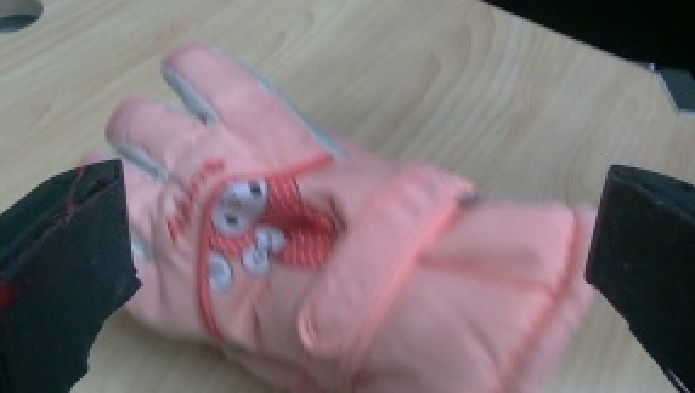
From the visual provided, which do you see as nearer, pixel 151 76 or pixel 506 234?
pixel 506 234

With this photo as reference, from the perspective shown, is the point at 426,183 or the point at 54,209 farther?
the point at 426,183

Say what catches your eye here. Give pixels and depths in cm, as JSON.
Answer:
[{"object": "glove", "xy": [331, 268], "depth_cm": 16.0}]

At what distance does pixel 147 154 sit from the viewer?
19.7cm

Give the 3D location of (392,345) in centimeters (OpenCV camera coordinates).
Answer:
(1.2, 4.2, 15.1)

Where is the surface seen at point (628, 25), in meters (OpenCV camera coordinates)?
(0.233, -0.143, 0.447)

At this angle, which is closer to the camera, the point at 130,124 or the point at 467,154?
the point at 130,124

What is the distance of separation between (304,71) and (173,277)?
20.5 centimetres

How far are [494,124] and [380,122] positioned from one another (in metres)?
0.07

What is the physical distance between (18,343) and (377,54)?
0.34m

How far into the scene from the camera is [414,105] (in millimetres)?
342

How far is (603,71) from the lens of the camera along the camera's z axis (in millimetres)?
389

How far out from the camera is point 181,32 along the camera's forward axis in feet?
1.19

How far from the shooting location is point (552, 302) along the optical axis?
151mm

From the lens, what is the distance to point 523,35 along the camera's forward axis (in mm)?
406

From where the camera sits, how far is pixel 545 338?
14.9cm

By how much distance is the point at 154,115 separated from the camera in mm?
206

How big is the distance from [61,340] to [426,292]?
104mm
